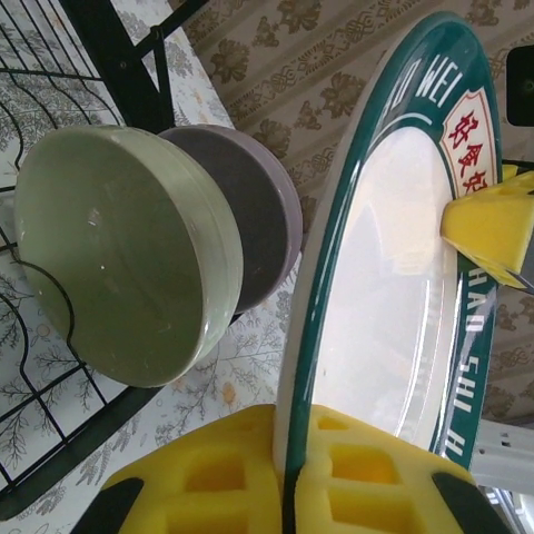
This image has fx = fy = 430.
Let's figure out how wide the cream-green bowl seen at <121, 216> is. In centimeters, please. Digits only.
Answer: 14.7
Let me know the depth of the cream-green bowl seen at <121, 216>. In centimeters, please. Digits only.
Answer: 27.9
